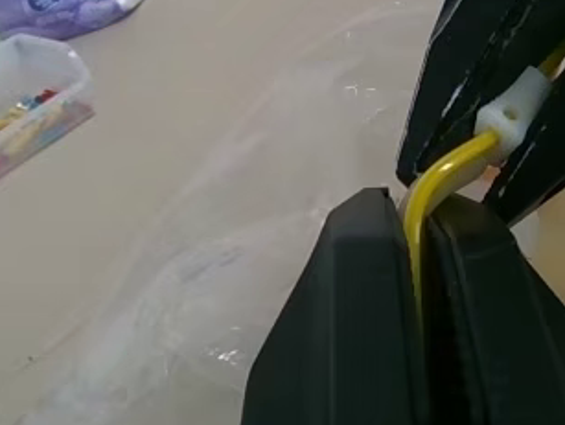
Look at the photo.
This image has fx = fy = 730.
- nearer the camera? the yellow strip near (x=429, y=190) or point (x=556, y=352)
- Point (x=556, y=352)
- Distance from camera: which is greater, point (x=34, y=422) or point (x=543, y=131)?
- Point (x=34, y=422)
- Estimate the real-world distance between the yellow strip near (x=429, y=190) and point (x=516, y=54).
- 2.3 cm
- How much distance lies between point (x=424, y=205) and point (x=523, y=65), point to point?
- 2.5 cm
